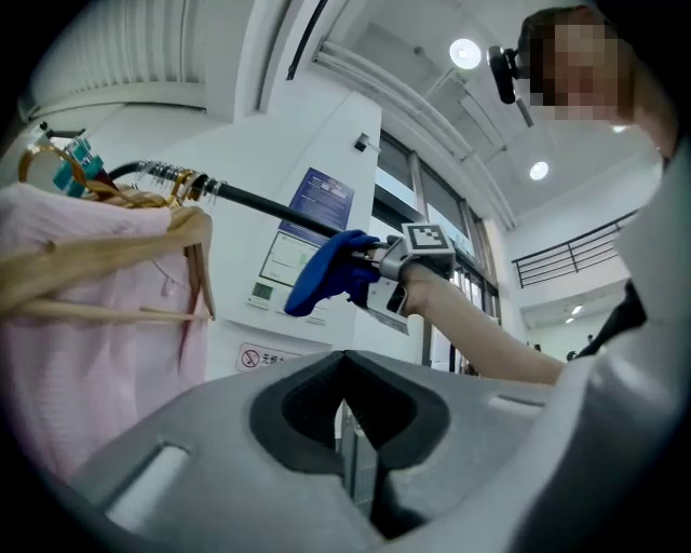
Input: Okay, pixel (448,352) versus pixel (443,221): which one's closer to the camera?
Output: pixel (448,352)
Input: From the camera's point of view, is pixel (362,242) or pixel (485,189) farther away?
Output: pixel (485,189)
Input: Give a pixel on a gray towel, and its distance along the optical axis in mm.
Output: No gray towel visible
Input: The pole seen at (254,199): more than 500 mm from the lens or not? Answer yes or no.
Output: No
